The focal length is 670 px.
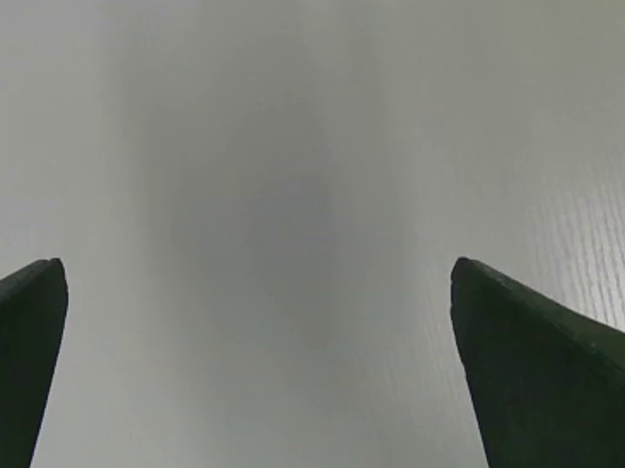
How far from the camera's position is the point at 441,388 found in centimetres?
37.6

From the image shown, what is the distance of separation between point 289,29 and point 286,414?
0.743ft

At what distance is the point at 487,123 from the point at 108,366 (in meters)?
0.273

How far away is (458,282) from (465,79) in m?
0.243

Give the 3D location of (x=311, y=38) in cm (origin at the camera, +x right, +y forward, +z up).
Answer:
(-0.1, 38.9, 11.5)

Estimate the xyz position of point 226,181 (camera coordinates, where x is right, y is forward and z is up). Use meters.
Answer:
(-0.053, 0.402, 0.032)

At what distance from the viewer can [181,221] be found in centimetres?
40.9

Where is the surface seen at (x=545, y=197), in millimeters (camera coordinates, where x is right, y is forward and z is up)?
(122, 362, 20)

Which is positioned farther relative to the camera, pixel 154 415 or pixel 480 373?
pixel 154 415

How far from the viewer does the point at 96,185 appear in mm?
422

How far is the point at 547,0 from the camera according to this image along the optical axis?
36.0 centimetres

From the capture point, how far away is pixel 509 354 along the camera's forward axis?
0.119m

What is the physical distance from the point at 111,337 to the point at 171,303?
48 millimetres

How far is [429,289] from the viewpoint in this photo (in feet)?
1.232

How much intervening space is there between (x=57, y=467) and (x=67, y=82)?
25.3cm

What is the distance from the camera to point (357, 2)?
383 mm

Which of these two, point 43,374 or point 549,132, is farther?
point 549,132

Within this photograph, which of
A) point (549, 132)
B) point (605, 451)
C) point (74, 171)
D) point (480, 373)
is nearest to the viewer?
point (605, 451)

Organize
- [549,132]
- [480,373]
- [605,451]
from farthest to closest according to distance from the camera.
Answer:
[549,132] > [480,373] > [605,451]

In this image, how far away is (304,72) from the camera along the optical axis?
39.0 centimetres

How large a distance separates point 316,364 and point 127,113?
0.196 metres

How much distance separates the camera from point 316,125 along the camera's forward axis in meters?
0.389
